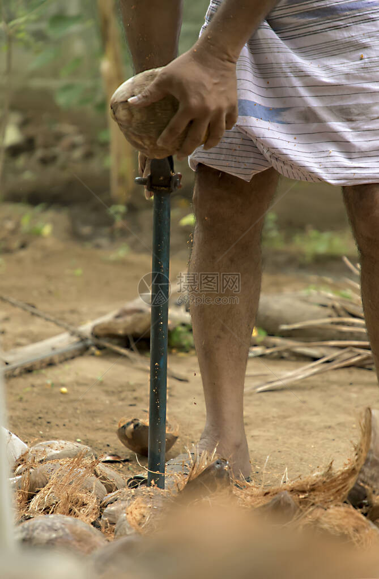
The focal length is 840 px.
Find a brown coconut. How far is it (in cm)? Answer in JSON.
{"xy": [144, 116], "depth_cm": 134.9}
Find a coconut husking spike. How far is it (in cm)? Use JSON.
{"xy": [158, 309], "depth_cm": 150.8}
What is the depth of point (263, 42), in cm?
160.2
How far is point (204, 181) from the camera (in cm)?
169.2
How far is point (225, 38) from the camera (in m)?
1.36
